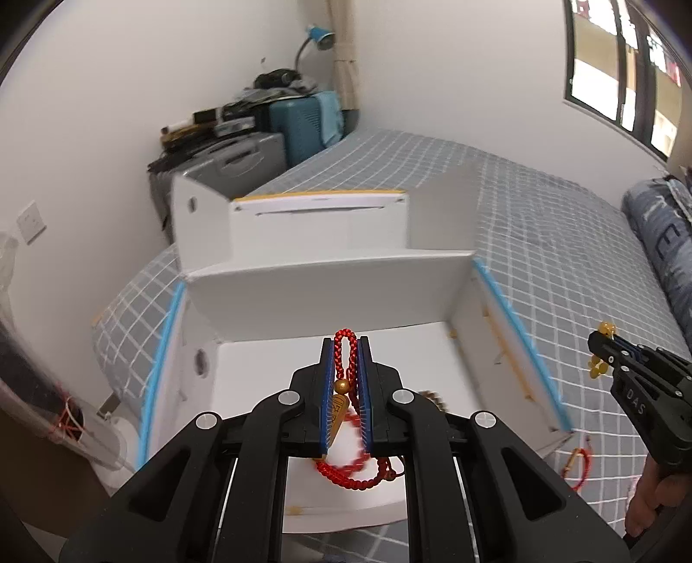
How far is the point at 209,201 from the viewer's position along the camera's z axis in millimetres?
348

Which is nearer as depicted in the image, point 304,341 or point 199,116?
point 304,341

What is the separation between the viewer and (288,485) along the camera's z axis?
209 millimetres

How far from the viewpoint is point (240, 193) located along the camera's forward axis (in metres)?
0.758

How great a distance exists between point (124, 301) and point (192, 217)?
0.273m

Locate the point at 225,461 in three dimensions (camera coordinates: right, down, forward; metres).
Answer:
(-0.034, 0.051, 0.059)

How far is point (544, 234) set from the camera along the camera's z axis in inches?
23.76

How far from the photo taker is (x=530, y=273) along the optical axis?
468 mm

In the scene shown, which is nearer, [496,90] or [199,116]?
[199,116]

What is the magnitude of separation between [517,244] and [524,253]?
38 mm

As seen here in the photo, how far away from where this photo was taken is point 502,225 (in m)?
0.617

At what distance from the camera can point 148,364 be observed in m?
0.296

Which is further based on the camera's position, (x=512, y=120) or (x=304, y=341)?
(x=512, y=120)

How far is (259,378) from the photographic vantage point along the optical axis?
29.8 cm

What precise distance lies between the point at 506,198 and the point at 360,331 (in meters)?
0.762

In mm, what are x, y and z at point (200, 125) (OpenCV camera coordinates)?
(-475, -524, 667)

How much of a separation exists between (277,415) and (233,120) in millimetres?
968

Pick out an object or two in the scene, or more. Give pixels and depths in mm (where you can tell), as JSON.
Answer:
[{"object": "open white box", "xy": [328, 282], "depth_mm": 285}, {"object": "red braided cord bracelet", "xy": [351, 466]}]
